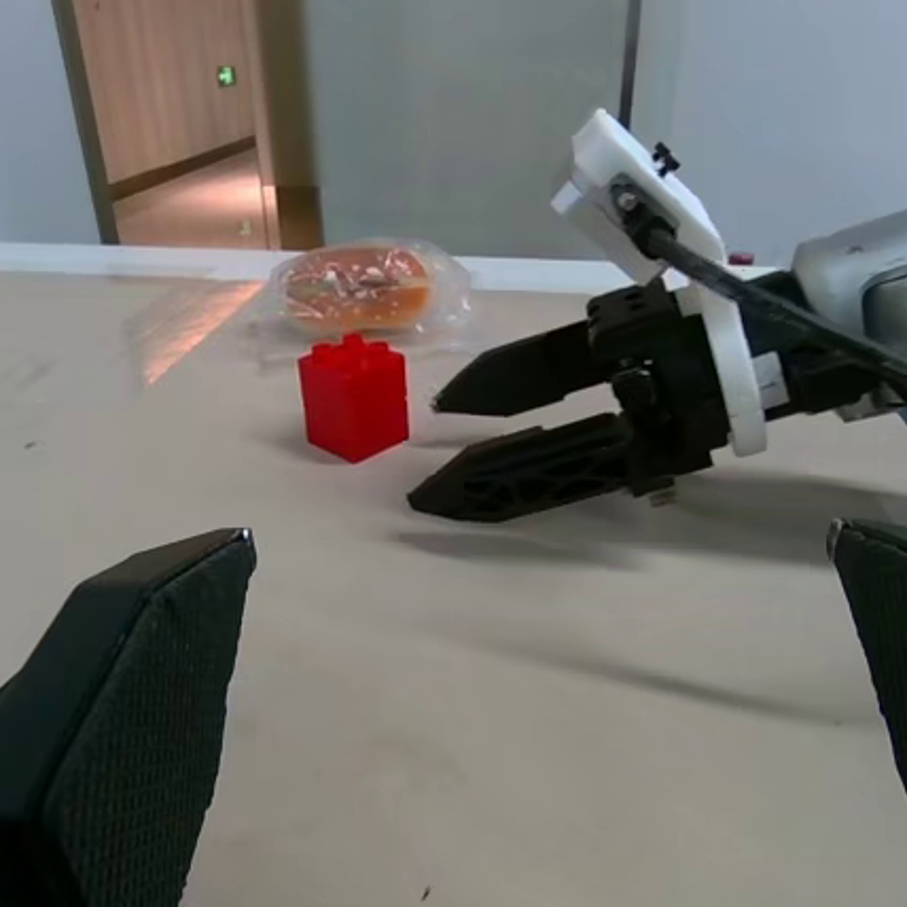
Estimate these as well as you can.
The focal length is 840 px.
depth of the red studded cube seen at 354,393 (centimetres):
32.1
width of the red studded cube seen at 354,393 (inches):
1.7
